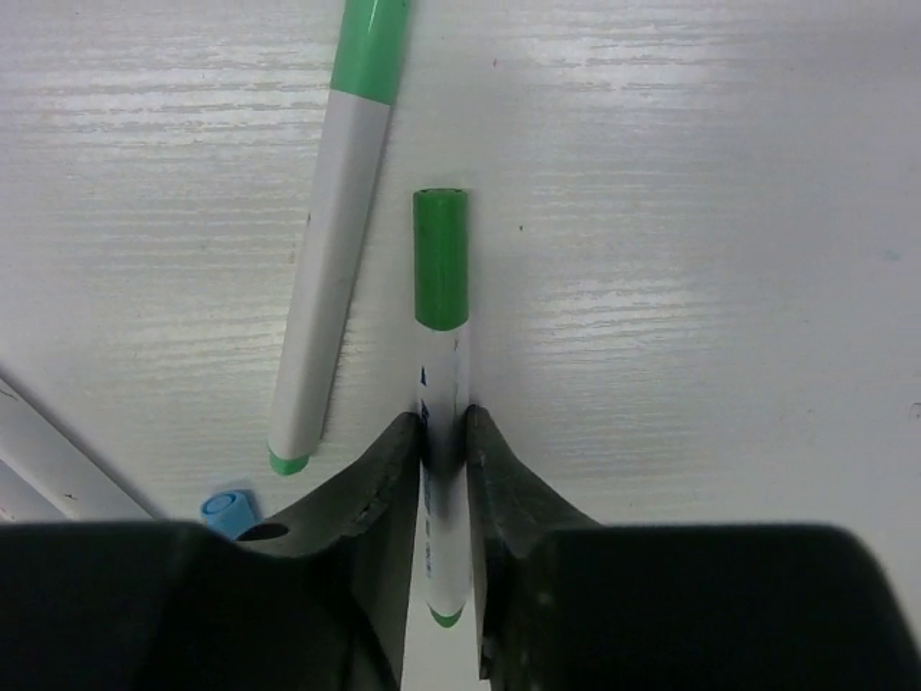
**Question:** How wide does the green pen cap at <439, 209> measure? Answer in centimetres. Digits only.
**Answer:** 1.2

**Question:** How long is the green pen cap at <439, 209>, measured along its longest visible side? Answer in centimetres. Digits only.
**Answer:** 3.1

